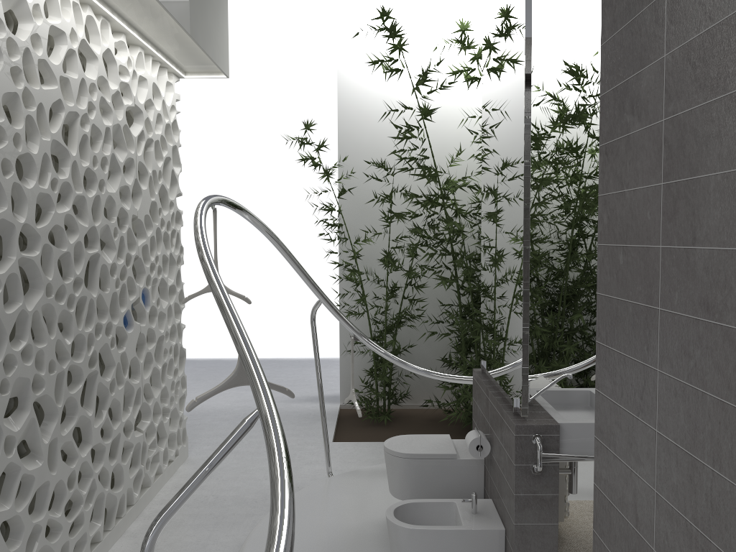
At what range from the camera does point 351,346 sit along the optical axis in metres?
4.79

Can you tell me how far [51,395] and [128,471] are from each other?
1.16 meters

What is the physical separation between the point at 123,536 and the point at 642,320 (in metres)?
3.58

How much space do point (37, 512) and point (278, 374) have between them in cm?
552

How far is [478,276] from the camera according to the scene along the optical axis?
6.06 metres

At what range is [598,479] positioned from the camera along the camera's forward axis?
175 centimetres

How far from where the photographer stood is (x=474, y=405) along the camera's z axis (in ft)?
13.0

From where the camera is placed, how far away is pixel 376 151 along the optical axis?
6808 mm

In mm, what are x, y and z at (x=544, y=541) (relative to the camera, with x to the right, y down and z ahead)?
(782, 1178, 2826)

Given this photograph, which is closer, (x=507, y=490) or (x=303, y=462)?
(x=507, y=490)

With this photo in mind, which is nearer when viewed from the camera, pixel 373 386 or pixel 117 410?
pixel 117 410

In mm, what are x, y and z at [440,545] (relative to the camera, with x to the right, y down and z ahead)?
(341, 1270, 3006)

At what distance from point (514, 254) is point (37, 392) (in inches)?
91.3

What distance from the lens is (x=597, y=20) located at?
22.0ft

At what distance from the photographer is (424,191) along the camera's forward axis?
683 cm

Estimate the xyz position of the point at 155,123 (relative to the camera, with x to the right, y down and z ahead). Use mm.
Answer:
(-1567, -1122, 4703)

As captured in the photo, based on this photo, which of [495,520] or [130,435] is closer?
[495,520]

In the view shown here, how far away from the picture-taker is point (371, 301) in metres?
6.90

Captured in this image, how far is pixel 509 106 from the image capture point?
3.05m

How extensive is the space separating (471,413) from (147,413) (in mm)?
2916

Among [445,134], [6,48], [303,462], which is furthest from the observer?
[445,134]

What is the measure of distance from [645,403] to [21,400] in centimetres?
264

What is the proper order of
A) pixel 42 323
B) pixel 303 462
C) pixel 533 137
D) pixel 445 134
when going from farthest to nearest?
pixel 445 134 → pixel 533 137 → pixel 303 462 → pixel 42 323
